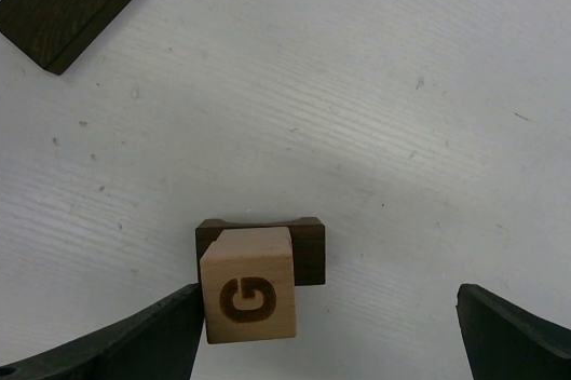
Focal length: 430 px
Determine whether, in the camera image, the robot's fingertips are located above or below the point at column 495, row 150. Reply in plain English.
In the camera image, the robot's fingertips are below the point at column 495, row 150.
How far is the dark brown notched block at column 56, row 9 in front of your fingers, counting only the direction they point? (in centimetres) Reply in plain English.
Looks like 10.9 centimeters.
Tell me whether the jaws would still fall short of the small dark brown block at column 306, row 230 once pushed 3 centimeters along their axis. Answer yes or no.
Yes.
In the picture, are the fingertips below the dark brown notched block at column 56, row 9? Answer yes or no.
Yes.
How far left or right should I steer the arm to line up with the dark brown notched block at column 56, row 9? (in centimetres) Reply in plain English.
About 12.0 centimeters to the left, I think.
